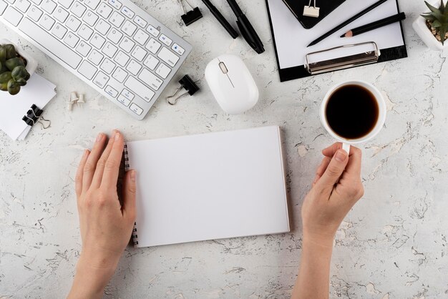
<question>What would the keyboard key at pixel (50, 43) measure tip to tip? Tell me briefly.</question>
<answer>9.3 centimeters or so.</answer>
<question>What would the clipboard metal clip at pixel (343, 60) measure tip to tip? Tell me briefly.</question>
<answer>10.0 centimeters or so.</answer>
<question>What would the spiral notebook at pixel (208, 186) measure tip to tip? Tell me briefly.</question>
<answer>19.6 centimeters or so.</answer>
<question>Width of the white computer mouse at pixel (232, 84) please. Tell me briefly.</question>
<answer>Just about 5.3 centimeters.</answer>
